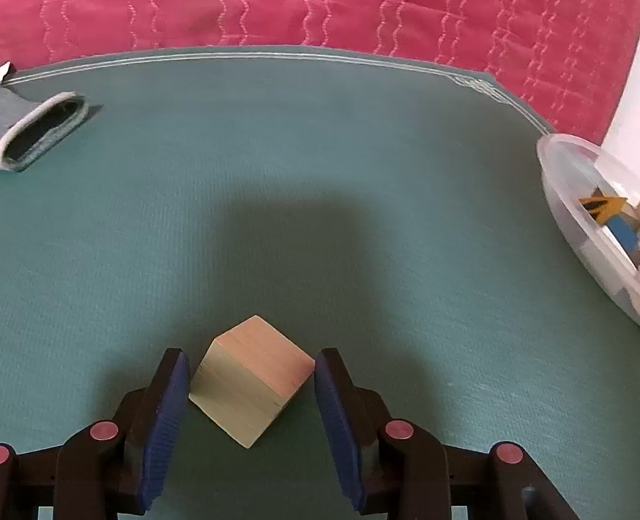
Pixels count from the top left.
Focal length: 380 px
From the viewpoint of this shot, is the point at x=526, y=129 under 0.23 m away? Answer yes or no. No.
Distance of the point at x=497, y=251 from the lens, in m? 0.209
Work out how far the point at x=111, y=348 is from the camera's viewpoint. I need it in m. 0.126
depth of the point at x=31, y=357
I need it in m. 0.113
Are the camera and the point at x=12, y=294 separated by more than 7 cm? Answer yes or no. Yes.
